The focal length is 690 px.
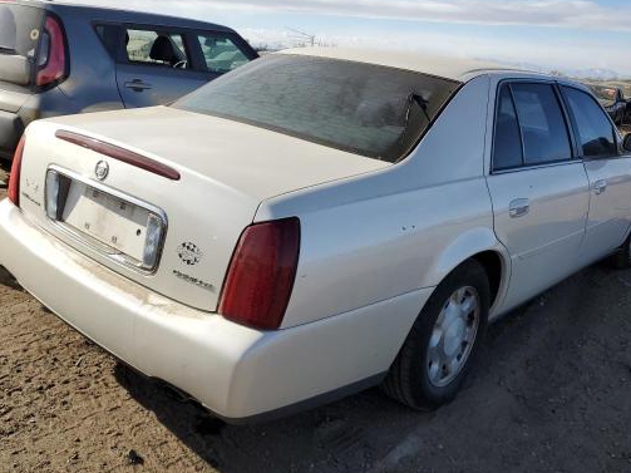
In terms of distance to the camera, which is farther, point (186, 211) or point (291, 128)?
point (291, 128)

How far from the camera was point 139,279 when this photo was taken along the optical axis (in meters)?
2.56

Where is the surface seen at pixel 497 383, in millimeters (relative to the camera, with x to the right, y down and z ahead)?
(973, 785, 3678)

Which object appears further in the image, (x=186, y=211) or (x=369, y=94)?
(x=369, y=94)

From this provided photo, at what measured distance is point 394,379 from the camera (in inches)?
120

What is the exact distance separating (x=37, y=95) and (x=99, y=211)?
3.31 meters

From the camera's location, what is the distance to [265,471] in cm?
274

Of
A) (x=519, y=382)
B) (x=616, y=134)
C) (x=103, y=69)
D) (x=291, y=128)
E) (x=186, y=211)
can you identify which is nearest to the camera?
(x=186, y=211)

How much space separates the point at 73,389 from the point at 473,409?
1.90 metres

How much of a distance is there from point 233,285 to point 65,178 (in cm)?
107

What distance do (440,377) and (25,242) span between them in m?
2.00

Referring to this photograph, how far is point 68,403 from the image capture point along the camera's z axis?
3007 millimetres

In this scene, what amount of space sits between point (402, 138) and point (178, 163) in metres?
0.99

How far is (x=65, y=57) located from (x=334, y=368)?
4.30 meters

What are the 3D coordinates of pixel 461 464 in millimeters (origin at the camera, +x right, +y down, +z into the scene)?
(620, 972, 2936)

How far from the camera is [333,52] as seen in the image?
3.83 metres

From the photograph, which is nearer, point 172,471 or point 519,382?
point 172,471

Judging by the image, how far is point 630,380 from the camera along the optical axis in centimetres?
390

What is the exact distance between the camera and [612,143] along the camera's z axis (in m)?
4.91

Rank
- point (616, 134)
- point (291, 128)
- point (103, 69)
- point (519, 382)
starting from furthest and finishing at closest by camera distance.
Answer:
point (103, 69)
point (616, 134)
point (519, 382)
point (291, 128)

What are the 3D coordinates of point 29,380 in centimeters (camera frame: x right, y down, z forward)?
(-131, 66, 315)

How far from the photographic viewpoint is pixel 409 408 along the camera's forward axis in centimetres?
330

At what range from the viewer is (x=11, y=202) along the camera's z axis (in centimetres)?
326
